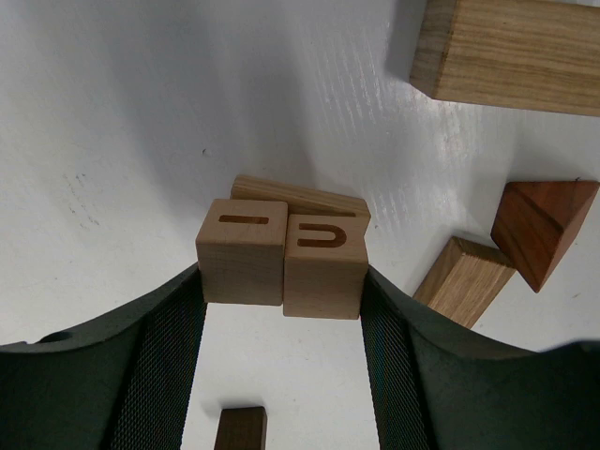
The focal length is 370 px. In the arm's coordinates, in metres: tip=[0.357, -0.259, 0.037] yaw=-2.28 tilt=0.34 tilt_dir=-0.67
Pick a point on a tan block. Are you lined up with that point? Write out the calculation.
Tan block: pixel (240, 241)
Going straight down, the gripper lands at: (284, 270)
Offset right in the picture ≈ -0.015 m
Offset up in the picture ≈ 0.022 m
Picture right, in the arm's axes = (cos(yaw), sin(yaw)) = (cos(-2.28), sin(-2.28)) = (-0.651, -0.759)
Picture up, in the arm's axes = (-sin(yaw), cos(yaw)) = (0.759, -0.651)
Move = offset right * picture right + offset up * picture up = -0.015 * (-0.651, -0.759) + 0.022 * (0.759, -0.651) = (0.026, -0.003) m
New position = tip + move = (0.357, -0.259) + (0.026, -0.003) = (0.383, -0.262) m
Length of the move = sqrt(0.026^2 + (-0.003)^2) = 0.026 m
Lined up (within 0.02 m)? 0.026 >= 0.02, so no
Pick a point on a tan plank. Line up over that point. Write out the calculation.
Tan plank: pixel (470, 272)
Going straight down, the gripper lands at: (284, 270)
Offset right in the picture ≈ 0.084 m
Offset up in the picture ≈ -0.012 m
Picture right, in the arm's axes = (cos(yaw), sin(yaw)) = (cos(-2.28), sin(-2.28)) = (-0.651, -0.759)
Picture up, in the arm's axes = (-sin(yaw), cos(yaw)) = (0.759, -0.651)
Move = offset right * picture right + offset up * picture up = 0.084 * (-0.651, -0.759) + (-0.012) * (0.759, -0.651) = (-0.064, -0.056) m
New position = tip + move = (0.357, -0.259) + (-0.064, -0.056) = (0.293, -0.315) m
Length of the move = sqrt((-0.064)^2 + (-0.056)^2) = 0.085 m
Already lined up (within 0.02 m)? 0.085 >= 0.02, so no
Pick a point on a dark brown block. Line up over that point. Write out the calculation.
Dark brown block: pixel (242, 426)
Going straight down, the gripper lands at: (284, 270)
Offset right in the picture ≈ -0.030 m
Offset up in the picture ≈ -0.137 m
Picture right, in the arm's axes = (cos(yaw), sin(yaw)) = (cos(-2.28), sin(-2.28)) = (-0.651, -0.759)
Picture up, in the arm's axes = (-sin(yaw), cos(yaw)) = (0.759, -0.651)
Move = offset right * picture right + offset up * picture up = -0.030 * (-0.651, -0.759) + (-0.137) * (0.759, -0.651) = (-0.084, 0.112) m
New position = tip + move = (0.357, -0.259) + (-0.084, 0.112) = (0.273, -0.147) m
Length of the move = sqrt((-0.084)^2 + 0.112^2) = 0.140 m
Already lined up (within 0.02 m)? 0.140 >= 0.02, so no
